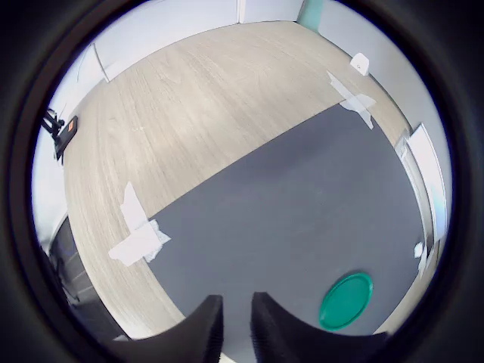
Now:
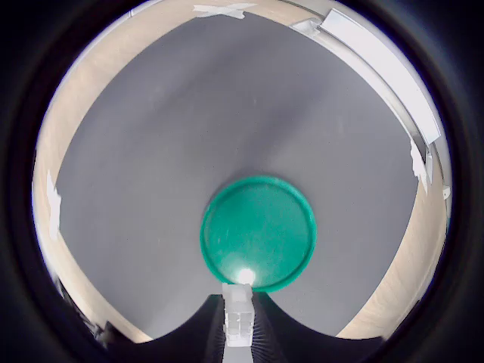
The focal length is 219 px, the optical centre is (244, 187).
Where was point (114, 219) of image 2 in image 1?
[266, 285]
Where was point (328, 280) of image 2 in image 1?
[362, 324]
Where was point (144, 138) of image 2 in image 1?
[310, 233]
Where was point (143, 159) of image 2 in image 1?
[306, 249]
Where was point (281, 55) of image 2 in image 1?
[390, 186]
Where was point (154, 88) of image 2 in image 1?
[320, 188]
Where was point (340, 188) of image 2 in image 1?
[387, 278]
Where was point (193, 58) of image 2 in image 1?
[347, 171]
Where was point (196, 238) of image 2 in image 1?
[322, 301]
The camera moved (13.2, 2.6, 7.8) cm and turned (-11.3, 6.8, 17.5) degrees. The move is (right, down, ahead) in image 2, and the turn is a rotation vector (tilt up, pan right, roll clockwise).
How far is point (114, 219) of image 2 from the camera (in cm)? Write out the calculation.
Same point in image 1: (266, 285)
Lens distortion: too large to triangulate
Depth by eye: about 14.5 cm
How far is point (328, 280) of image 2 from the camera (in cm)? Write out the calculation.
Same point in image 1: (362, 324)
Lens distortion: too large to triangulate
Depth by eye: about 15.7 cm
